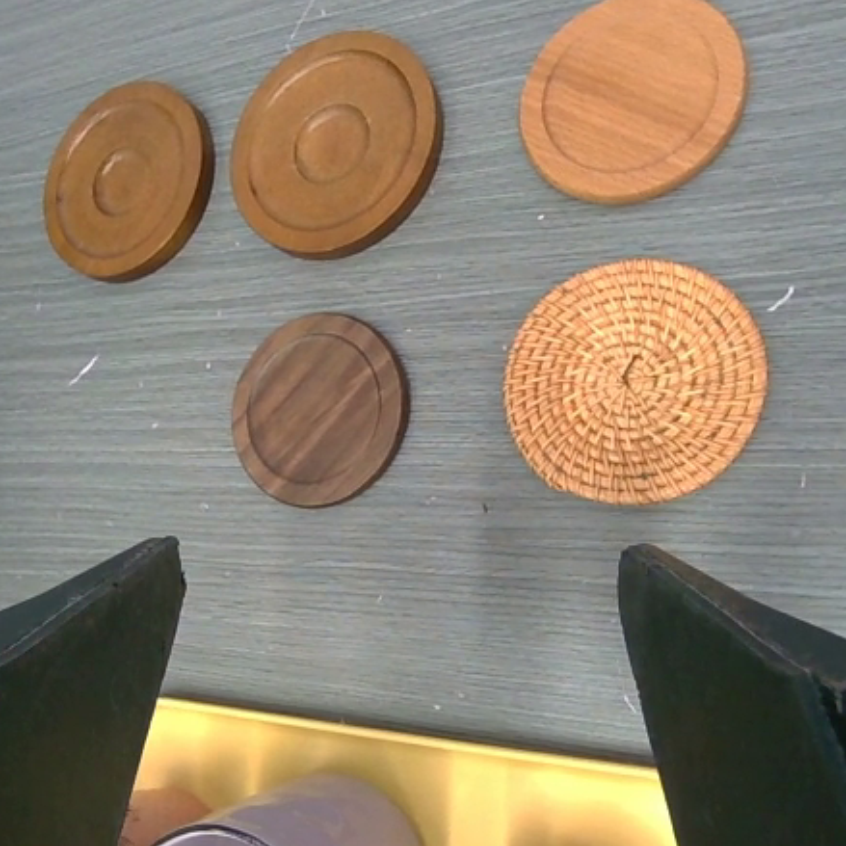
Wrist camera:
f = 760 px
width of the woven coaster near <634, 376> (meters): 0.097
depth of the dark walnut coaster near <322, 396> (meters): 0.345
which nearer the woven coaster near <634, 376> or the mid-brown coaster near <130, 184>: woven coaster
